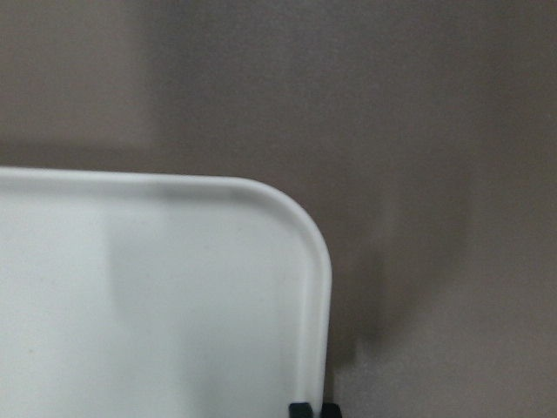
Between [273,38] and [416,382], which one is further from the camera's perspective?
[416,382]

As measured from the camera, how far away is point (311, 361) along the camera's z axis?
153 millimetres

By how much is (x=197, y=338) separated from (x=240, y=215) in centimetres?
4.9

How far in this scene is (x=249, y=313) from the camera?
0.15m

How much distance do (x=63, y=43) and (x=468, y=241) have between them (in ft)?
0.53

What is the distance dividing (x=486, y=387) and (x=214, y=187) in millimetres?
131

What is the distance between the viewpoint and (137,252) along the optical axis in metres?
0.15

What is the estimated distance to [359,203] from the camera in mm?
146

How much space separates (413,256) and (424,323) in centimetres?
2.7

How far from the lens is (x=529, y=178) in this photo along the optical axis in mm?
142

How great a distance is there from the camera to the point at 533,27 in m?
0.13

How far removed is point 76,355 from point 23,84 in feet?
0.34

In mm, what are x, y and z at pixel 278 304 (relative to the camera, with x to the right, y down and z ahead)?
(0, 36, 149)

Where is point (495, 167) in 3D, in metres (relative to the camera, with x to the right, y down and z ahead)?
(0.076, -0.014, 0.142)

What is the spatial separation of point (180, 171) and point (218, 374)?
0.08 m

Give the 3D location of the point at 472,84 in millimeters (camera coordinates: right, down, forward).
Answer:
(66, -42, 137)

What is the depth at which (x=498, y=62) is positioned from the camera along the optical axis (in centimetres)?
13.5

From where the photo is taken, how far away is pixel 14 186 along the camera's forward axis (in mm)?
146

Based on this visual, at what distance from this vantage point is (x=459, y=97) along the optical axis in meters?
0.14
